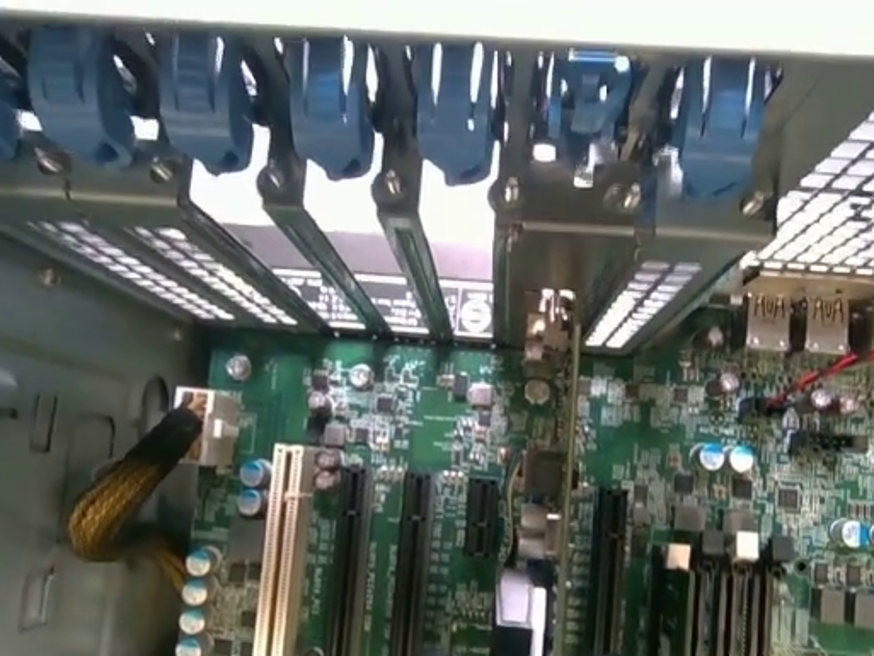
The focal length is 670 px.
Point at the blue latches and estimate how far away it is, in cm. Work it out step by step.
Position in the image: (327, 92)
Endpoints: (291, 111), (369, 105)
Size in pixels = √((369 − 291)² + (111 − 105)²) = 78 px
Real size ≈ 1.2 cm
Depth = focal length × real size ÷ size in pixels = 670 × 1.2 ÷ 78 = 10.3 cm
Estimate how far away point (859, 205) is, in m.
0.142
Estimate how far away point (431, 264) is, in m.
0.147
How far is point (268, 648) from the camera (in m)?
0.205
